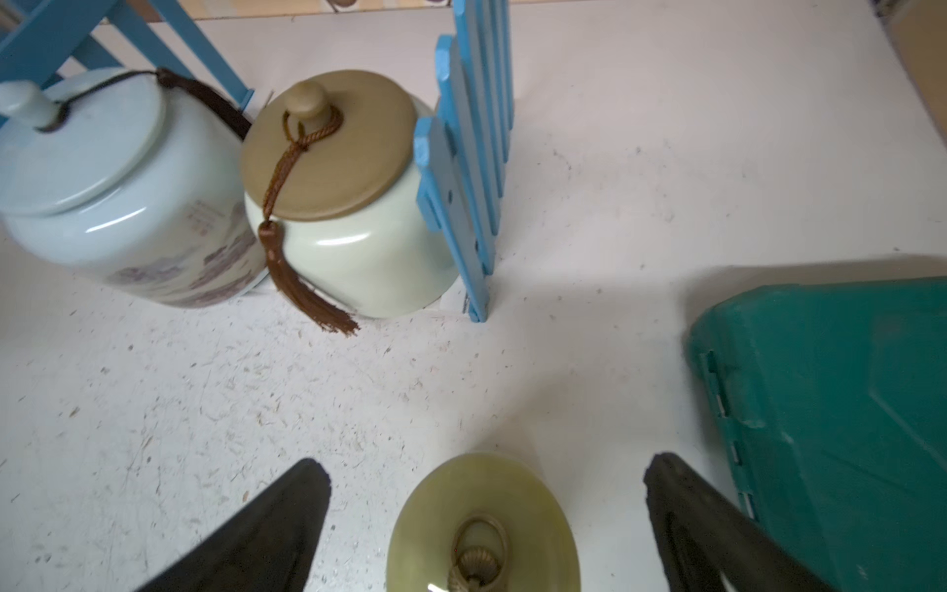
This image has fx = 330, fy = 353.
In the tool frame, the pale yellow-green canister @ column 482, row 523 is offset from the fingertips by 0.0 in to the left, 2.0 in down and 0.7 in forward.
